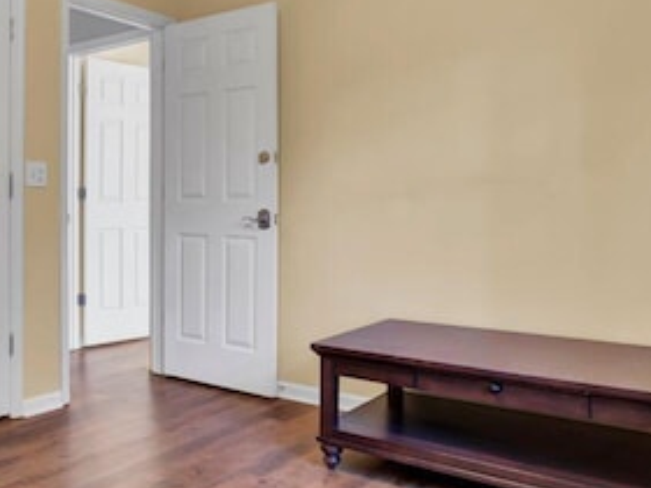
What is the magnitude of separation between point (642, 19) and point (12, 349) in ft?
9.44

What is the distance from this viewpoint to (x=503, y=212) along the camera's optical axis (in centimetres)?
305

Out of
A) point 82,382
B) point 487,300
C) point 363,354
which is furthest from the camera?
point 82,382

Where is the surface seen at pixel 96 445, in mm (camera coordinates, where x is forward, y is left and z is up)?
(2728, 942, -828)

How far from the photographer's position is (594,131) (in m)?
2.88

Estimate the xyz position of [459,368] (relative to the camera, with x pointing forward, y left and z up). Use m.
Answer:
(2.42, -0.41, -0.41)

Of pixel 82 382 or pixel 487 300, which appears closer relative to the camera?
pixel 487 300

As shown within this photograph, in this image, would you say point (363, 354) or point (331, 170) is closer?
point (363, 354)

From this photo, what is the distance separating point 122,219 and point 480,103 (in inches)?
110

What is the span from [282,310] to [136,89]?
7.61 feet

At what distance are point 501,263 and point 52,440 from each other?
2009mm

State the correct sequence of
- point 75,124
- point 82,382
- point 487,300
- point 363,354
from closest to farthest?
1. point 363,354
2. point 487,300
3. point 82,382
4. point 75,124

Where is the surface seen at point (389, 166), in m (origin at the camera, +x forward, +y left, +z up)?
(3.28, -0.27, 0.36)

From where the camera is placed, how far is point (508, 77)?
119 inches

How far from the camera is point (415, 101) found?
10.5 ft

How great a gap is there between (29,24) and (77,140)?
166cm

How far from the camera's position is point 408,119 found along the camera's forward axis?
323 cm

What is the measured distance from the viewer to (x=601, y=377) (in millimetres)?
2330

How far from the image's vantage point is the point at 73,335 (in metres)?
4.57

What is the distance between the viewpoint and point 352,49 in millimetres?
3350

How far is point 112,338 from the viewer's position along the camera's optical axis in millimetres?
4797

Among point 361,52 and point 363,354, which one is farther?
point 361,52

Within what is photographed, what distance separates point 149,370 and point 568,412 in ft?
8.05
